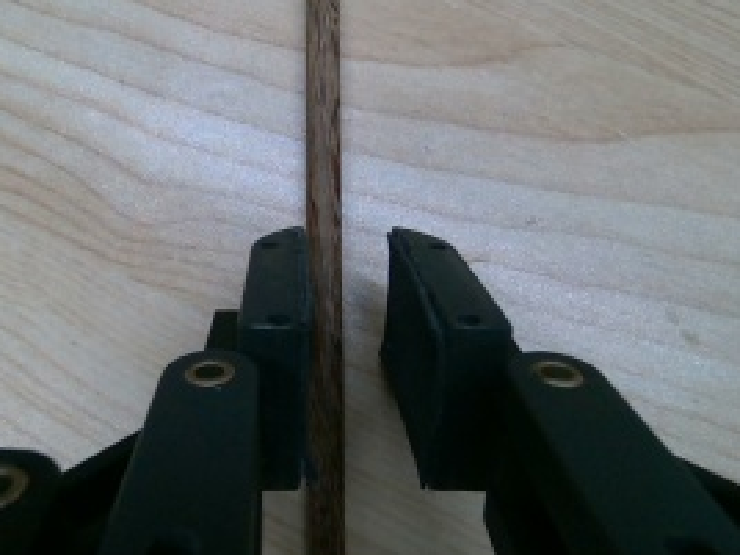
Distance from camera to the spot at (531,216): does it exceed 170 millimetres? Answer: No
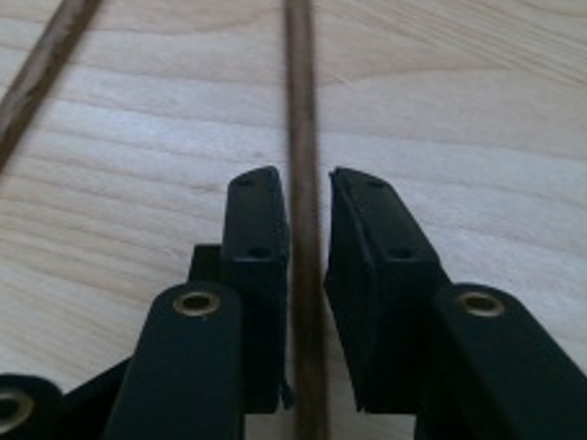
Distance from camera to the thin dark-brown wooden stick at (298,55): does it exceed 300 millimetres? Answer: No
